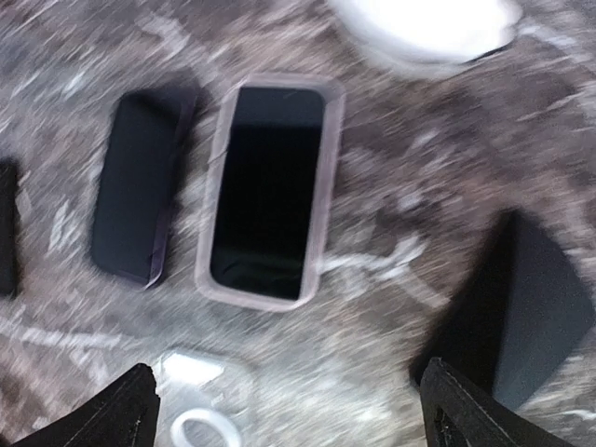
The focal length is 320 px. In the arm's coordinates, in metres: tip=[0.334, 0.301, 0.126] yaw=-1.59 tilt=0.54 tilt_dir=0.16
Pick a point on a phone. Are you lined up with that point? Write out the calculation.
Phone: at (152, 118)
Going straight down, the gripper lands at: (309, 316)
Gap right in the image ≈ -0.118 m
Gap up in the image ≈ 0.143 m
Image right, in the arm's axes = (cos(yaw), sin(yaw)) = (cos(-1.59), sin(-1.59)) = (-0.019, -1.000)
Image up, in the arm's axes = (-sin(yaw), cos(yaw)) = (1.000, -0.019)
Move = gap right × image right + gap up × image up = -0.118 × (-0.019, -1.000) + 0.143 × (1.000, -0.019) = (0.145, 0.115) m
Goal = tip + move = (0.334, 0.301) + (0.145, 0.115) = (0.479, 0.416) m
Distance to move = √(0.145² + 0.115²) = 0.185 m
Lined up (within 0.02 m)? 0.185 ≥ 0.02, so no
